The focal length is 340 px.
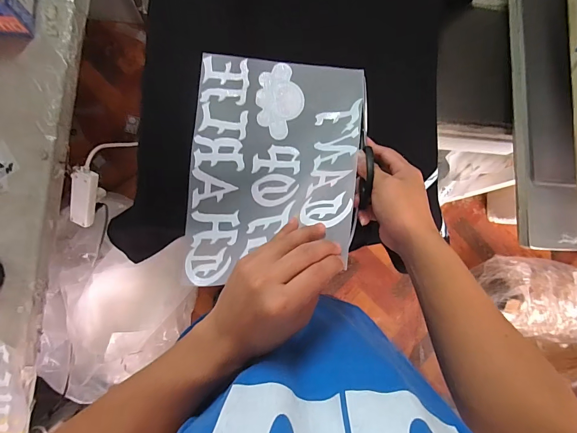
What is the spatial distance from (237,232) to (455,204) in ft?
3.899

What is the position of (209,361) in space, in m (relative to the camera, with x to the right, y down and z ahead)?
(-0.068, 0.125, 0.290)

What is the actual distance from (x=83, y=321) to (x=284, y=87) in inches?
30.86

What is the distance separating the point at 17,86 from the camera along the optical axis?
1.788 feet

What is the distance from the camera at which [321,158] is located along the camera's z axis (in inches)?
16.87

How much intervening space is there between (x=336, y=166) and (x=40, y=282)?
1.638 ft

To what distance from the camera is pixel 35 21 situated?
566 mm

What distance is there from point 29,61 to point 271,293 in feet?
1.969

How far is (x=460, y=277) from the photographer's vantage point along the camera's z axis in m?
0.332

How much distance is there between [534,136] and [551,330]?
1.130 m

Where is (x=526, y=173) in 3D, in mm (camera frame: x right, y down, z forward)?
(356, -64, 503)

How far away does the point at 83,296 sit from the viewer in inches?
33.17

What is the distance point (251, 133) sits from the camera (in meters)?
0.448

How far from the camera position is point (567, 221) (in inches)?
18.27

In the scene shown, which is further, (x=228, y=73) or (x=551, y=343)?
(x=551, y=343)

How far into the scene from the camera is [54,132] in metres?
0.553

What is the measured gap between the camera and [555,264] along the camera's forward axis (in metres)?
1.302

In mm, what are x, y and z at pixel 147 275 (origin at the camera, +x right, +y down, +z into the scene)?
(-392, 163, 934)

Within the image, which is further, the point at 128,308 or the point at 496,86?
the point at 128,308

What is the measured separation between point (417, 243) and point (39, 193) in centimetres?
56.1

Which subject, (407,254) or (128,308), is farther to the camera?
(128,308)

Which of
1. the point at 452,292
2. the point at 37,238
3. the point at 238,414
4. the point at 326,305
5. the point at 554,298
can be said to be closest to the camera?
the point at 238,414

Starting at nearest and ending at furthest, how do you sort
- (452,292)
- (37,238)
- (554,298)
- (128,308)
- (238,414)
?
(238,414) → (452,292) → (37,238) → (128,308) → (554,298)
